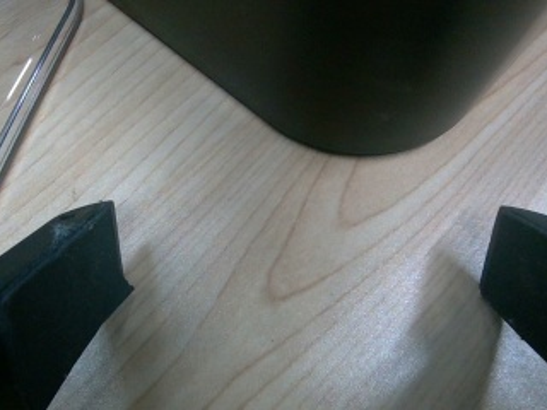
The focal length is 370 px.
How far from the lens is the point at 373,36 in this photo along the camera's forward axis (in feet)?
0.241

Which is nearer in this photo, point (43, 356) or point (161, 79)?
point (43, 356)

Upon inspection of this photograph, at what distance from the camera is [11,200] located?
10.3cm

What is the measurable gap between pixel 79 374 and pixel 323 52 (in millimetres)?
92

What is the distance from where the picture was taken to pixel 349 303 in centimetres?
9.3

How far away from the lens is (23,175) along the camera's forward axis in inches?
4.19

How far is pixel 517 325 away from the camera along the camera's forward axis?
7.6 centimetres

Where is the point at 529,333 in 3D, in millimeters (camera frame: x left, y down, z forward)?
(-50, 25, 73)

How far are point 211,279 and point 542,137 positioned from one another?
4.33 inches

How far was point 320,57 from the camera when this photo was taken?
0.269 ft

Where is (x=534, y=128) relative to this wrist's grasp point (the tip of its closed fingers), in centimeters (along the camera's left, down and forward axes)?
(-7.5, -3.2, 0.4)

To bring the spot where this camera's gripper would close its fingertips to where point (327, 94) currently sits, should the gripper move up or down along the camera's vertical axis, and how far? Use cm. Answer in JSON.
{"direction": "up", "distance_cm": 3.5}

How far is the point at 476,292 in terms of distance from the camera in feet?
0.313

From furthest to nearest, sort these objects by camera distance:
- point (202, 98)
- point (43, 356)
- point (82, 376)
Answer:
point (202, 98) → point (82, 376) → point (43, 356)

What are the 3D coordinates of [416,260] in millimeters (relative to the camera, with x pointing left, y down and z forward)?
(-38, 15, 99)

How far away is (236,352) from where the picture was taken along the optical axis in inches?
3.45

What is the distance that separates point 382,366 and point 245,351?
32 millimetres

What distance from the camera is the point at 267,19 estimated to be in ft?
0.272

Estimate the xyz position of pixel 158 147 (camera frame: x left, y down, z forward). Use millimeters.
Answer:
(35, -17, 112)

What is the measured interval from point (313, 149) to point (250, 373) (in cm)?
6.5

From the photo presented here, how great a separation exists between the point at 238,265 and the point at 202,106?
0.054 metres

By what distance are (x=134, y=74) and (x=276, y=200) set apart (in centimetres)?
6.7

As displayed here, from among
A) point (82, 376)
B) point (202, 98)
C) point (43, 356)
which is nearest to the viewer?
point (43, 356)

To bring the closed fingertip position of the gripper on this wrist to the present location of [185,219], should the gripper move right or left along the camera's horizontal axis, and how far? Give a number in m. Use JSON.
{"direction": "left", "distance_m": 0.032}

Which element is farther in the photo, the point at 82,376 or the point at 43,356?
the point at 82,376

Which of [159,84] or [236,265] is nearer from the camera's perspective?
[236,265]

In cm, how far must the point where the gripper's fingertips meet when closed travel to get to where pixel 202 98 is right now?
5.3
